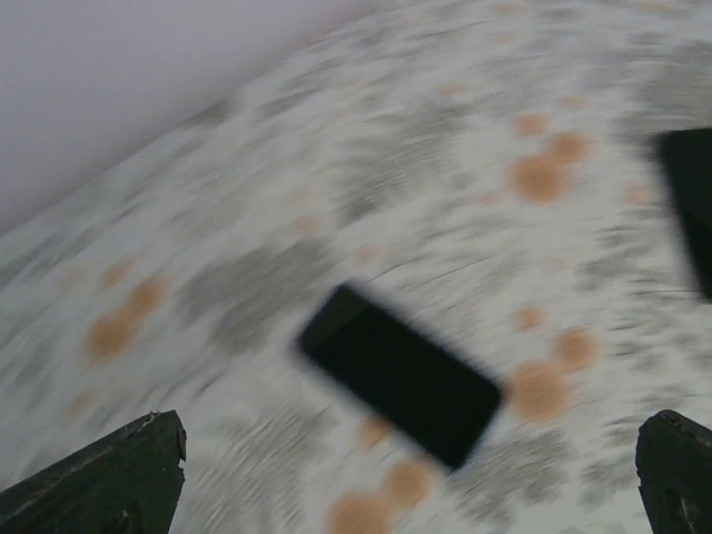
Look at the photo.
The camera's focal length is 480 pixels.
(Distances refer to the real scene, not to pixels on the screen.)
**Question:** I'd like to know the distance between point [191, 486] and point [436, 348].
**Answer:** That's roughly 8 inches.

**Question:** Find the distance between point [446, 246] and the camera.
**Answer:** Estimated at 15 inches.

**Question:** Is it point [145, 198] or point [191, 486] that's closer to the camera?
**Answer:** Going with point [191, 486].

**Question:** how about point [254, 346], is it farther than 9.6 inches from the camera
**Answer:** Yep

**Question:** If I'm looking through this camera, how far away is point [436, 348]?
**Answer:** 13 inches.

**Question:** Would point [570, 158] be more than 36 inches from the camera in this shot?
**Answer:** Nope

